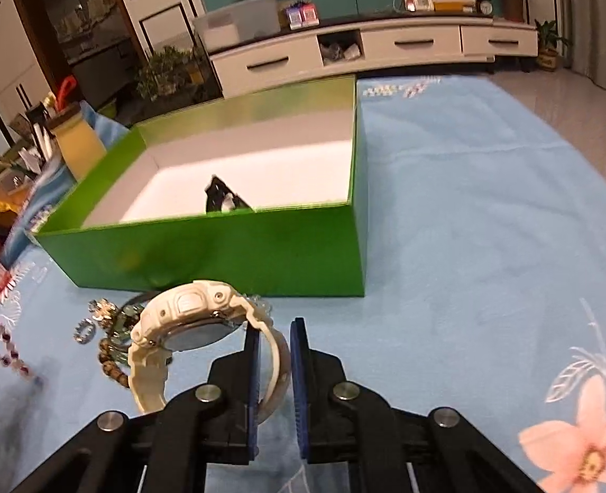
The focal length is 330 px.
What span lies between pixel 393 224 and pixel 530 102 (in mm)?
1726

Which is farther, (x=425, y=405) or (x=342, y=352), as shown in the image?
(x=342, y=352)

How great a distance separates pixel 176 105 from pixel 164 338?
180.1 cm

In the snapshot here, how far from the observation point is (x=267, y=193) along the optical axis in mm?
302

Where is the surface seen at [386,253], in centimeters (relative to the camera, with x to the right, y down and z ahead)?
(5.8, 0.5, 22.2)

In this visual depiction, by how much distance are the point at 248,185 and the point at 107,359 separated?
0.687 feet

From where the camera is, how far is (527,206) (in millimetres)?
221

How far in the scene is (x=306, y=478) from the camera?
0.423 ft

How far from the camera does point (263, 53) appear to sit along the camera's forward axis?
1.551 meters

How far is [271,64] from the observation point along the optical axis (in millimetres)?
1605

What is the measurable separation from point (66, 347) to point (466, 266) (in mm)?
320

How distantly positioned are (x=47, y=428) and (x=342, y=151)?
1.219 feet

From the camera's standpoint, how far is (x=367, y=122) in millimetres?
371

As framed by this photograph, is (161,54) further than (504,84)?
Yes

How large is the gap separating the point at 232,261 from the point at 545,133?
0.374 metres

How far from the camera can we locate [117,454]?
49 millimetres

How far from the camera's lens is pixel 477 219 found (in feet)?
0.737

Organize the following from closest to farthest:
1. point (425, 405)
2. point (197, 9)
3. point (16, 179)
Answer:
point (425, 405) < point (16, 179) < point (197, 9)

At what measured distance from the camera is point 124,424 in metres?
0.058

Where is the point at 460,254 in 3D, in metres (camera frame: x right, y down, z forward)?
(0.109, 0.006, 0.206)

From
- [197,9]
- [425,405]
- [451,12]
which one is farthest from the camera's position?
[197,9]

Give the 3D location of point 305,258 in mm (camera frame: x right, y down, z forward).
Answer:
(1, 6, 183)
